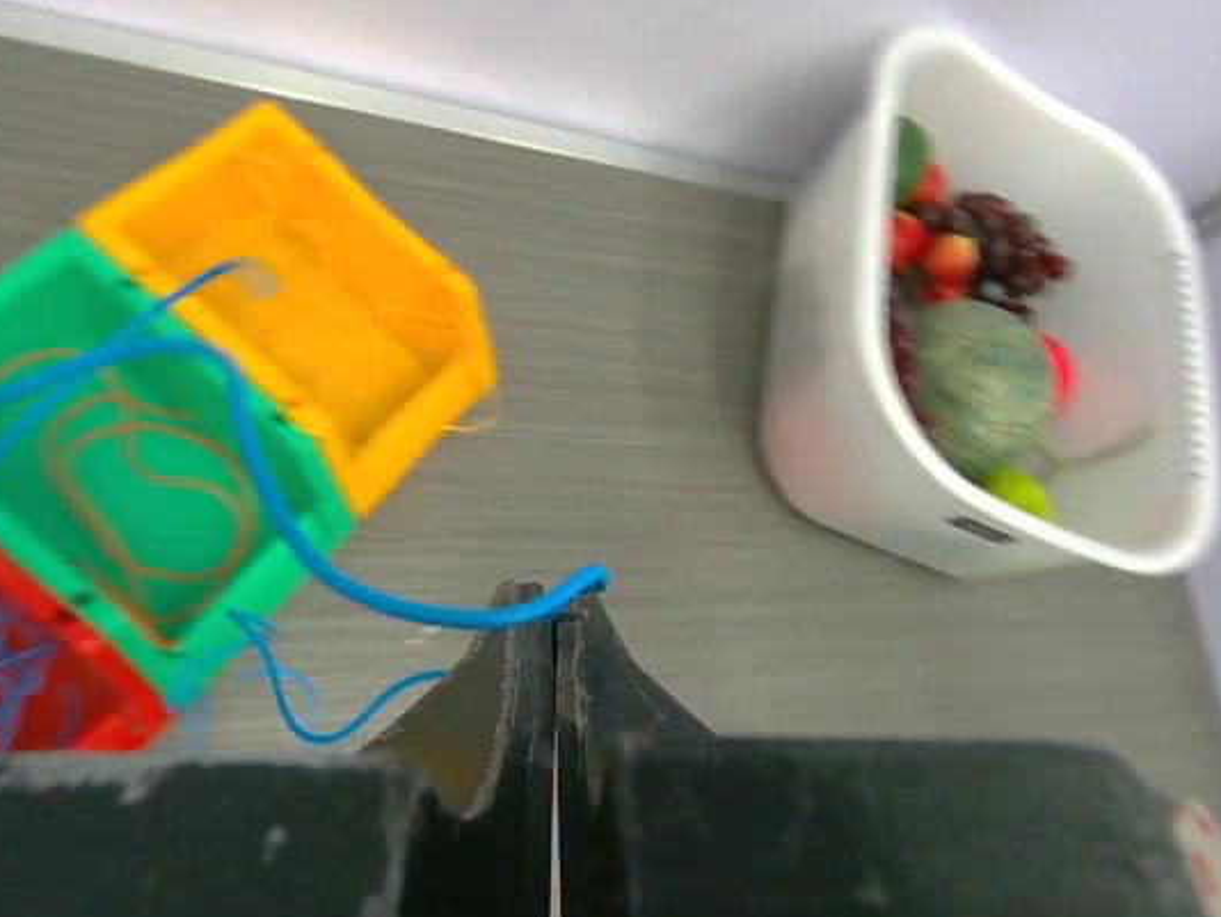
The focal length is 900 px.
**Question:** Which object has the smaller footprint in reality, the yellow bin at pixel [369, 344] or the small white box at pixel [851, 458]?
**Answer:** The yellow bin.

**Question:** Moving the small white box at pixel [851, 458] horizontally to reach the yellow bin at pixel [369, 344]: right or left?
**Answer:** Left.

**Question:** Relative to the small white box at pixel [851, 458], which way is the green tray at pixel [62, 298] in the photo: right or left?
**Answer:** Left.

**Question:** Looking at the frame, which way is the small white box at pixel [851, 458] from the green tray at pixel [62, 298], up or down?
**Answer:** Down.

